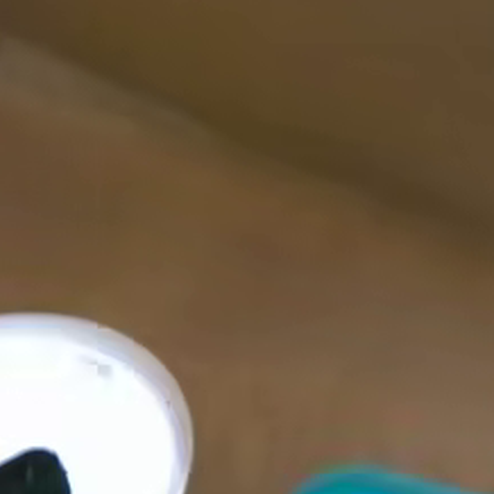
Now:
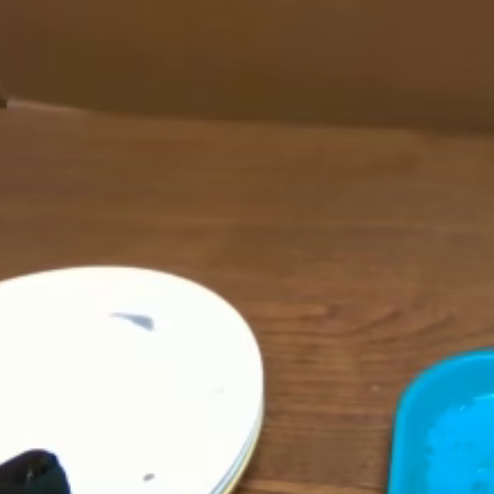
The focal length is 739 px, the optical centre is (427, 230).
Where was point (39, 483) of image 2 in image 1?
on the gripper
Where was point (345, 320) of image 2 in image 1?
[263, 412]
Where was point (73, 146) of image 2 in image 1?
[56, 149]
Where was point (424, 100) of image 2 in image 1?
[381, 175]
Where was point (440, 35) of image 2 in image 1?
[408, 129]
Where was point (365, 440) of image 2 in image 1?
out of view
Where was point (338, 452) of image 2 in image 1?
out of view
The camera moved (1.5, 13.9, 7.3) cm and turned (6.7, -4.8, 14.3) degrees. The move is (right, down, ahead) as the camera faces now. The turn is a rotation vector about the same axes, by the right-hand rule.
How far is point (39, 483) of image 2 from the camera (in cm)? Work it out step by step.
Match in image 1: it moves with the camera, so can't triangulate
Depth by eye: about 8.8 cm
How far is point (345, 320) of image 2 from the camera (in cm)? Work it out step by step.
Match in image 1: (263, 412)
Lens distortion: small
With the camera's turn undone = (263, 412) rotated by (-6.7, 4.8, -14.3) degrees = (383, 532)
Parallax in y = 532 - 320 = 212 px
Pixels from centre = 532 - 230 = 302 px
Depth = (focal length * move down - pixels from centre * move ahead) / parallax = (739 * 13.9 - 302 * 7.3) / 212 = (10272.1 - 2204.6) / 212 = 8067.5 / 212 = 38.1 cm
